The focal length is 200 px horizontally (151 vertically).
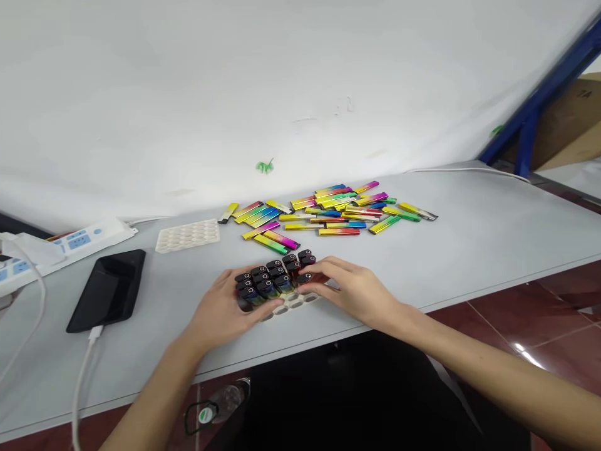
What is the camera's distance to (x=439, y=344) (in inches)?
7.89

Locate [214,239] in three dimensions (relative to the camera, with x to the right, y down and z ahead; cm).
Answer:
(-17.0, 3.6, 40.2)

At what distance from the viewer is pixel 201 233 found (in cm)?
41.4

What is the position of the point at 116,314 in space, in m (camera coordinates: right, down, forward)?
(-0.278, 0.179, 0.311)

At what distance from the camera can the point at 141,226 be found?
459 mm

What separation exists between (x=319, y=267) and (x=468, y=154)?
2.164ft

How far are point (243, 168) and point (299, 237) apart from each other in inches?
9.09

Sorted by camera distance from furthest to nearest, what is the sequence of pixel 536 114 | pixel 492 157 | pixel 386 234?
pixel 492 157, pixel 536 114, pixel 386 234

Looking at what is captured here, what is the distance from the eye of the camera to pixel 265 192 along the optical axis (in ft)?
1.564

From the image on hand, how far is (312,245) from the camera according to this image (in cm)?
37.9

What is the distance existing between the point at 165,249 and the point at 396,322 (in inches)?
16.40

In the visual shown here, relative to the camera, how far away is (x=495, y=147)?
0.529 metres

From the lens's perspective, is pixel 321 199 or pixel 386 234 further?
pixel 321 199

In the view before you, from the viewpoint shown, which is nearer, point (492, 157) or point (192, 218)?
point (192, 218)

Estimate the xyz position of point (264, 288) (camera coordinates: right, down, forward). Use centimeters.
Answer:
(-4.4, 10.3, 24.8)

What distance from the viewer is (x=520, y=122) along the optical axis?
1.525 ft

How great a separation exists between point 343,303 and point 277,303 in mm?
90

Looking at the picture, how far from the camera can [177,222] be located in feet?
1.561

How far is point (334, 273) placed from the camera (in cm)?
23.0

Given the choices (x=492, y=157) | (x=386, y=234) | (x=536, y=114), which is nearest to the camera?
(x=386, y=234)

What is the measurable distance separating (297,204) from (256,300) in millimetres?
275

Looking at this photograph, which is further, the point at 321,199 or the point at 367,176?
the point at 367,176

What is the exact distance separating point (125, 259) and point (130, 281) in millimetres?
68
